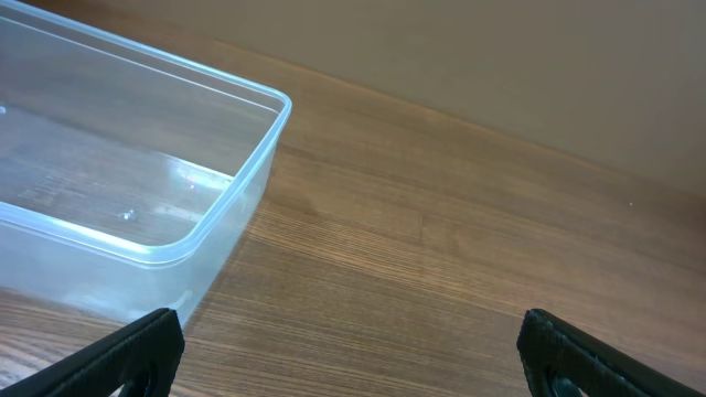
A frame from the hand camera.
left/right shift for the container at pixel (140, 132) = Left by 20.1 cm
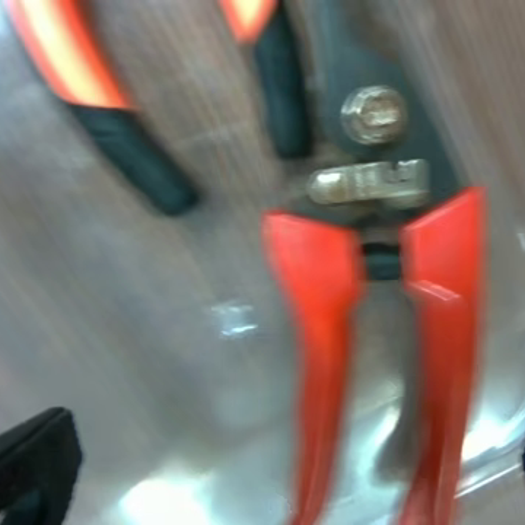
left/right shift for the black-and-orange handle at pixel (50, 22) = Left by 5.3 cm
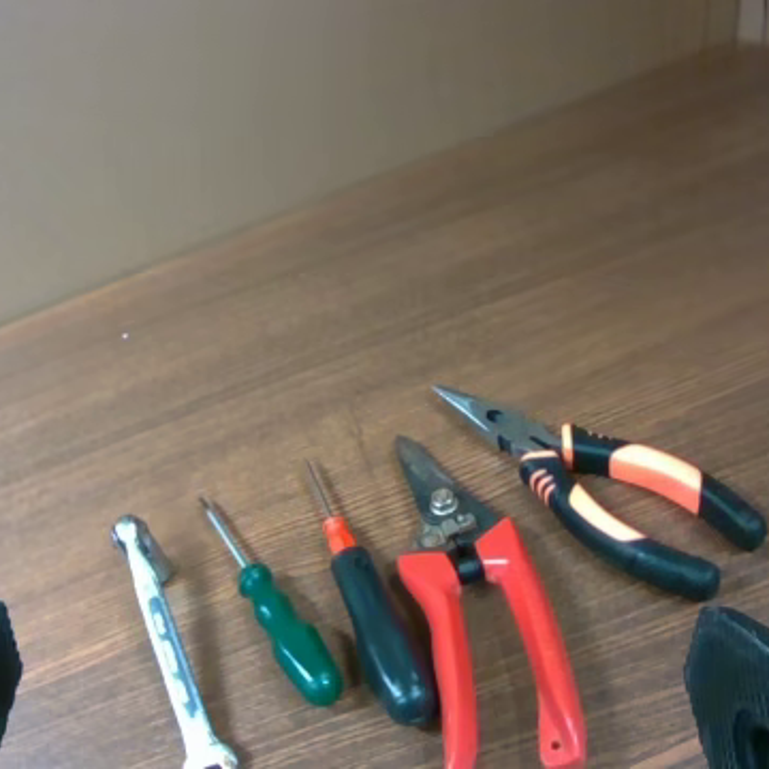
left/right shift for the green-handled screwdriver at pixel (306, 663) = Left by 1.7 cm
